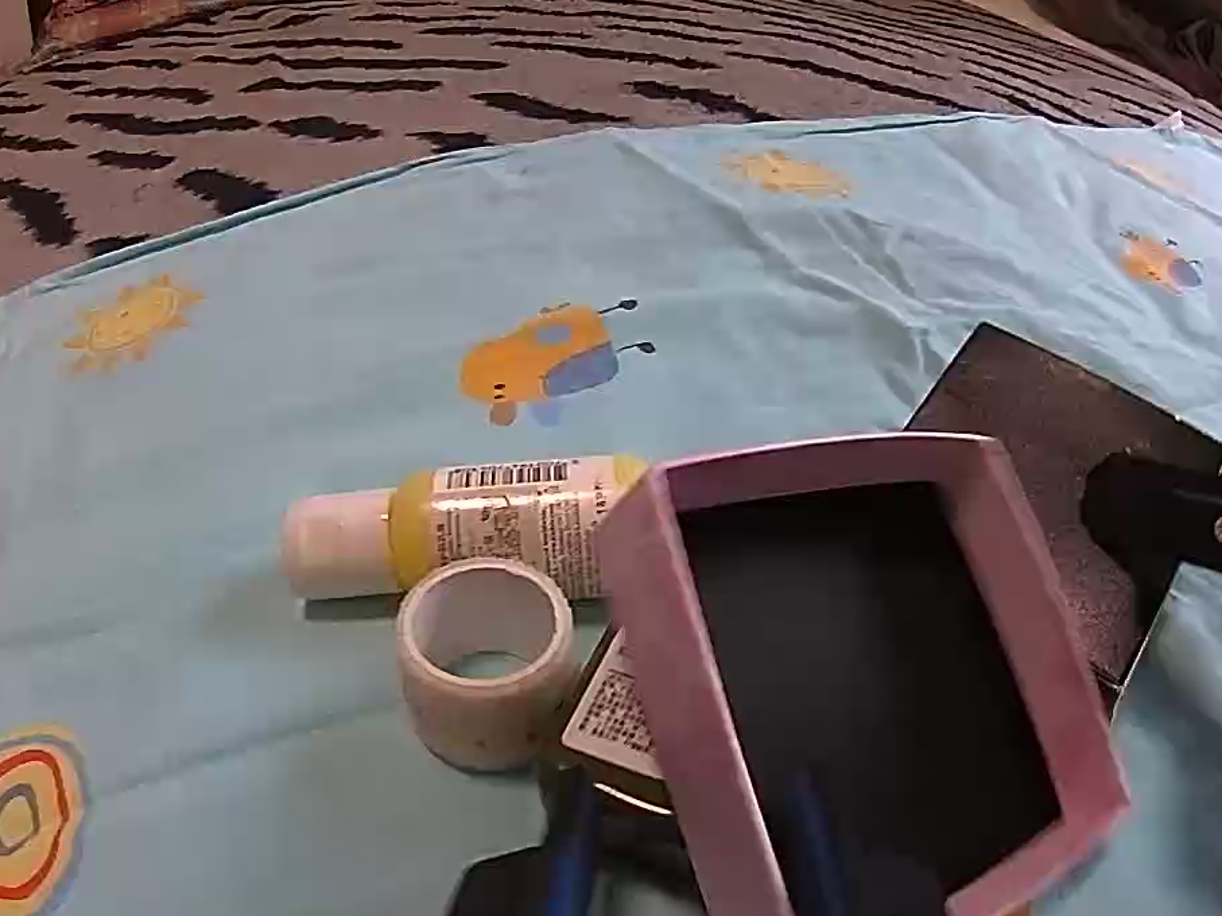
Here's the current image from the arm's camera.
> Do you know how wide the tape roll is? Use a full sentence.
The tape roll has a width of 0.031 m.
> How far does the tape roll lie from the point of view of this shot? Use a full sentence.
The tape roll sits 0.155 m from the camera.
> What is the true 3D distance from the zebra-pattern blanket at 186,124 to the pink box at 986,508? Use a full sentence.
The zebra-pattern blanket at 186,124 and the pink box at 986,508 are 0.634 m apart.
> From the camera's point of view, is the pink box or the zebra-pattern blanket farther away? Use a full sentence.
Given the zebra-pattern blanket and the pink box, the farther one from the lens is the zebra-pattern blanket.
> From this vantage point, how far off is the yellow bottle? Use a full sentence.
The depth of the yellow bottle is 0.165 m.
